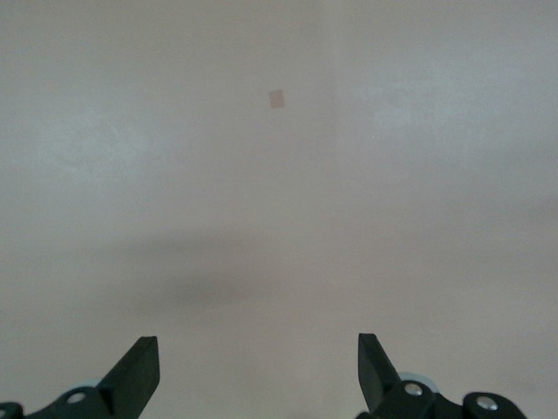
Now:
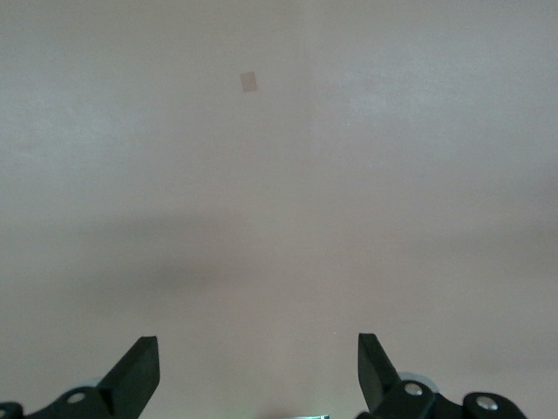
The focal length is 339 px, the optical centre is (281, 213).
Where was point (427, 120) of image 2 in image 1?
[452, 131]
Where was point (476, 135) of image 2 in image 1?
[503, 145]
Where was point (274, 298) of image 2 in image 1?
[300, 308]
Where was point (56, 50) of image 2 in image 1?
[103, 76]
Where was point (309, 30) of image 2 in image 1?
[333, 50]
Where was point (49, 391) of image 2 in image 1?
hidden
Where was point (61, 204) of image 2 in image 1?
[102, 215]
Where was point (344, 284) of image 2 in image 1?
[371, 295]
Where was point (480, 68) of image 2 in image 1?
[505, 79]
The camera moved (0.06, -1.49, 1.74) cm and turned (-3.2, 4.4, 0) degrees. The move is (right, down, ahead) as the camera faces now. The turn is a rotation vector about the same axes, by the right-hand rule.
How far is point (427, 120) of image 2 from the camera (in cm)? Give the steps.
In image 1: (452, 131)
Lens distortion: small
Corrected for the turn = (452, 131) rotated by (3.2, -4.4, 0) degrees = (423, 114)
Shift in y = 114 - 120 = -6 px, too small to triangulate
Estimated depth ≈ 55.9 cm
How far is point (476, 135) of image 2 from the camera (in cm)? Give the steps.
In image 1: (503, 145)
Lens distortion: small
Corrected for the turn = (503, 145) rotated by (3.2, -4.4, 0) degrees = (470, 129)
Shift in x = 470 - 476 = -6 px, too small to triangulate
Estimated depth ≈ 56.5 cm
